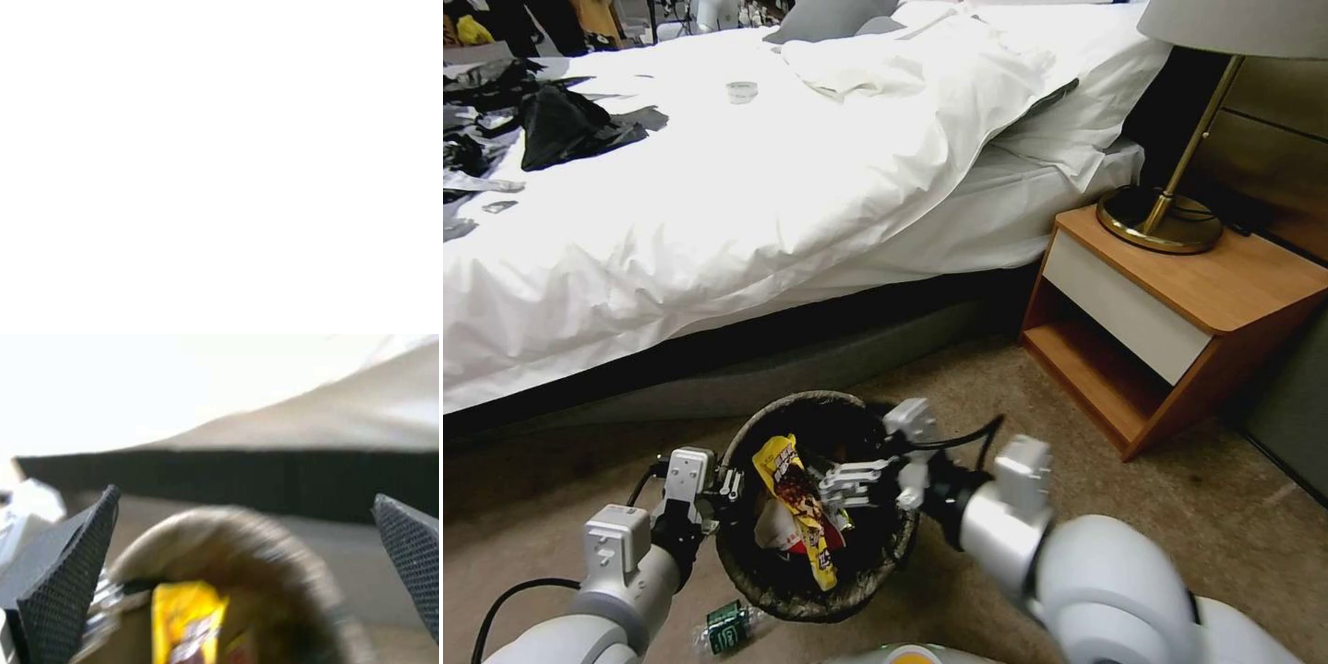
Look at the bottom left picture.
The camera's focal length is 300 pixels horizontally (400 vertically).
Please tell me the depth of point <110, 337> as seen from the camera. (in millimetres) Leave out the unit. 412
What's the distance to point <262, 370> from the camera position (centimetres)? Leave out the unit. 34.0
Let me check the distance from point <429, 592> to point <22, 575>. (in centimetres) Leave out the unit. 11.9
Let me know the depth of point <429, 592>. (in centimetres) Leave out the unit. 9.3
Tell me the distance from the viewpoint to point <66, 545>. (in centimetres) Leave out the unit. 9.0
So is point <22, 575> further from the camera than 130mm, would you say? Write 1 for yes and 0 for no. 0
